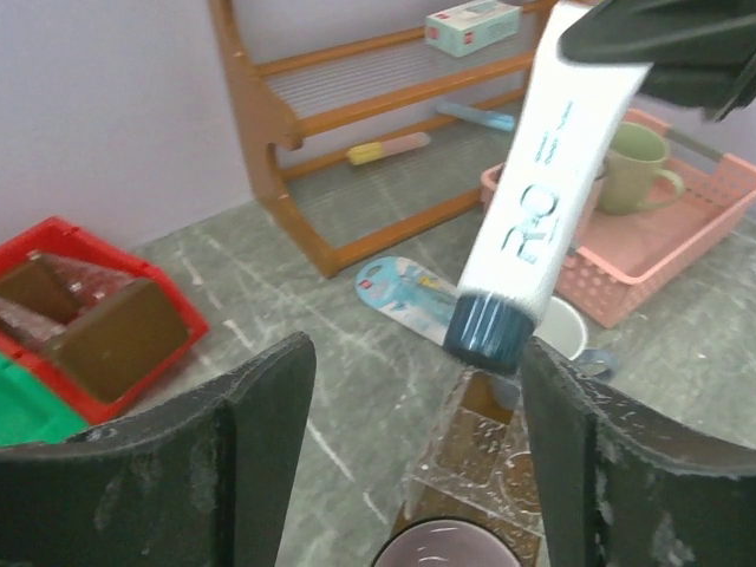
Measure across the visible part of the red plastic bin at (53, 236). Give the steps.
Real size ≈ 12.6 cm
Edge pixels: (25, 368), (115, 247)
Size in the image = √((115 - 25)² + (368 - 247)²) = 151 px
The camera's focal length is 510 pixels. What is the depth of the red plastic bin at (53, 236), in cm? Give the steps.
Distance from the camera = focal length × real size / size in the image = 510 × 12.6 / 151 = 42.6 cm
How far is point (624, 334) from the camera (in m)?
0.52
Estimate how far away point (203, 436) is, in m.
0.08
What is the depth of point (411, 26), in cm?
63.5
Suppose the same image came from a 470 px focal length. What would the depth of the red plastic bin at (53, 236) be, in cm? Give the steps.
Distance from the camera = focal length × real size / size in the image = 470 × 12.6 / 151 = 39.2 cm
